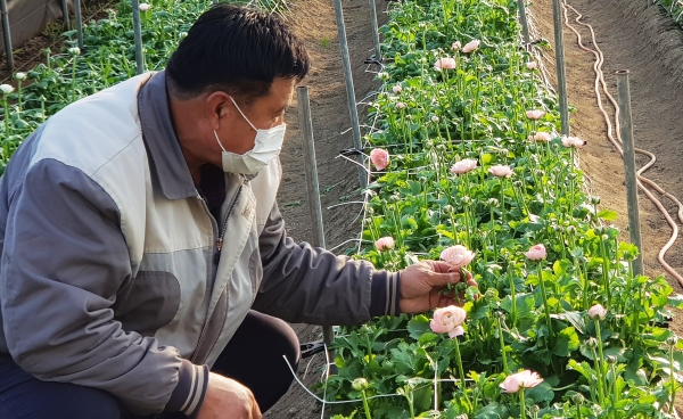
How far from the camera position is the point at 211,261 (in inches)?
102

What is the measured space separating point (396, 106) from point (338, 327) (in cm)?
153

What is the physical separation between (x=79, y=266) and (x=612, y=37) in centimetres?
834

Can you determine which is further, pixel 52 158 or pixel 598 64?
pixel 598 64

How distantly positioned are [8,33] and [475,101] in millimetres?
4125

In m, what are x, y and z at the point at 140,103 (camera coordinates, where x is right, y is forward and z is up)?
(-0.51, 2.49, 0.27)

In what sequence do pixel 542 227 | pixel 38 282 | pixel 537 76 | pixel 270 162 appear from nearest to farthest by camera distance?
pixel 38 282 → pixel 270 162 → pixel 542 227 → pixel 537 76

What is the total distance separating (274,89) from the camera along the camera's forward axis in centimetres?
246

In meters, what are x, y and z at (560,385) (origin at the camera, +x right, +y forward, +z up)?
(0.61, 2.74, -0.49)

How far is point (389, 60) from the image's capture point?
7312mm

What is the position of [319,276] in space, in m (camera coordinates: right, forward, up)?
(-0.07, 2.90, -0.20)

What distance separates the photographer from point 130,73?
677 cm

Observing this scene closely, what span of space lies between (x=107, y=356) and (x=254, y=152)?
0.64m

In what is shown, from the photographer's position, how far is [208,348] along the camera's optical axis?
274 centimetres

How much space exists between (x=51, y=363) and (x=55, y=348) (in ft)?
0.15

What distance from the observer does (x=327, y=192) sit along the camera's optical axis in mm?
6031

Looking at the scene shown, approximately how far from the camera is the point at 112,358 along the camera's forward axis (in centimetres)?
230

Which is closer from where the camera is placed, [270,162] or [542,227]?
[270,162]

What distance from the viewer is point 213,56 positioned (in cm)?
239

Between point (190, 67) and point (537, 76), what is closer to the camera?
point (190, 67)

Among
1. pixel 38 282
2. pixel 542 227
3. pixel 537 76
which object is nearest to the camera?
pixel 38 282

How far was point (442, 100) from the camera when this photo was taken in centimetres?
511

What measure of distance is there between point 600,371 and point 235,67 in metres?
1.17
